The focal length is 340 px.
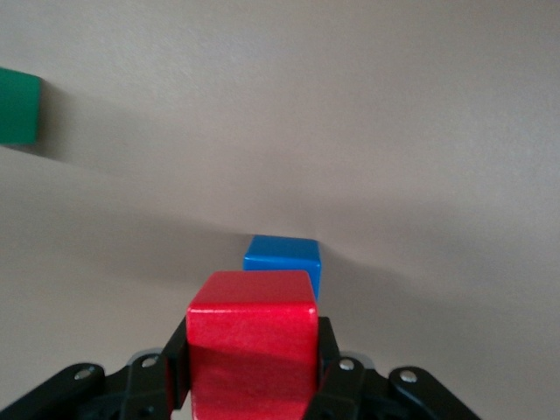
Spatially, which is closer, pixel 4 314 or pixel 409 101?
pixel 409 101

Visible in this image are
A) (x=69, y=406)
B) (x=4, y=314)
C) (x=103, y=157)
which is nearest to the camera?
(x=69, y=406)

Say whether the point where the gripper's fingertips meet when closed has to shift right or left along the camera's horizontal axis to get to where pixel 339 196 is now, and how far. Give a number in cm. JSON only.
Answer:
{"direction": "right", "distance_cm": 5.3}

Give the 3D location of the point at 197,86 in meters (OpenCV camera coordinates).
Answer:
(-0.061, -0.090, 0.241)

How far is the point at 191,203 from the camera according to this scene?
10.20 inches

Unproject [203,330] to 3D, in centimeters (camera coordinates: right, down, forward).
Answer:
(-3.0, 4.5, 12.8)

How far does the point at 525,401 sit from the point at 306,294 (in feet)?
0.88

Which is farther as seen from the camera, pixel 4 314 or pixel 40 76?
pixel 4 314

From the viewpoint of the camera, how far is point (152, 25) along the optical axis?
23.5 cm

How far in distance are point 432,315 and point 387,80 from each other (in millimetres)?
183

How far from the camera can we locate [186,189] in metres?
0.26

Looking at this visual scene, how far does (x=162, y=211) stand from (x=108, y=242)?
0.05 m

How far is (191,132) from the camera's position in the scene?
0.25 meters

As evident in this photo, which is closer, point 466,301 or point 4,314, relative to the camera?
point 466,301

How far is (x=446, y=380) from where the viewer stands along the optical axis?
0.917 feet

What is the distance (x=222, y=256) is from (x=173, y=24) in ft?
0.56

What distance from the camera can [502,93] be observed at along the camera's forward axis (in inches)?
9.15

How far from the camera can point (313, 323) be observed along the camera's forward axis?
12.9 cm

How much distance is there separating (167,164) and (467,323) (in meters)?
0.27

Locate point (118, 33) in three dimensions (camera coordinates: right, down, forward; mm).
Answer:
(-116, -126, 237)

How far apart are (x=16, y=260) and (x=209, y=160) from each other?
7.26 inches

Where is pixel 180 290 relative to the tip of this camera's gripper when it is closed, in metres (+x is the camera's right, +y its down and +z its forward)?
(-0.072, 0.005, 0.111)

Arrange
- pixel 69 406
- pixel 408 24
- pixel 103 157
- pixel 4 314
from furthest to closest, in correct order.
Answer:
pixel 4 314 > pixel 103 157 > pixel 408 24 > pixel 69 406

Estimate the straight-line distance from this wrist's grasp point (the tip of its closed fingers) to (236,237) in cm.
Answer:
10.9

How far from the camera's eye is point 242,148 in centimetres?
24.9

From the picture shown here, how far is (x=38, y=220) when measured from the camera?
26.8 cm

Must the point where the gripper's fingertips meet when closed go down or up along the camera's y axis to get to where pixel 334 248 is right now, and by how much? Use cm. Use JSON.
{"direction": "up", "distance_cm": 3.2}
